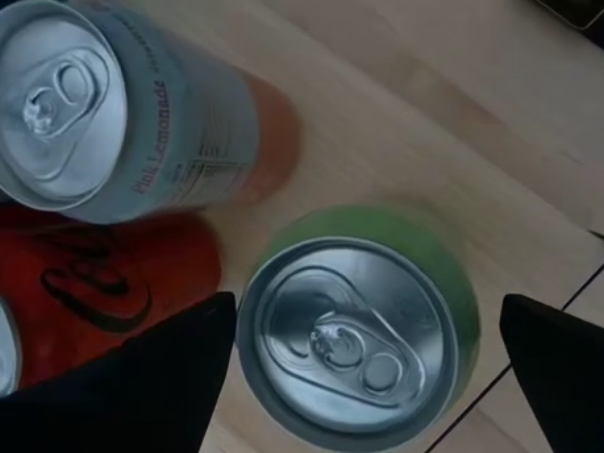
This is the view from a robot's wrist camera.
Which side of the green can at (359, 323), right or left, should a spoon go if it must sit between the green can at (359, 323) and the white-topped can at (113, 113) in the picture?
Answer:
Left.
If the photo were cut vertically halfway between the green can at (359, 323) and the white-topped can at (113, 113), would the white-topped can at (113, 113) be on the right or left piece?
Answer:
Left.
If the gripper moves left in the camera's view, relative to the red can at (32, 298) is it heading toward it or away from it?
Answer:
Toward it.
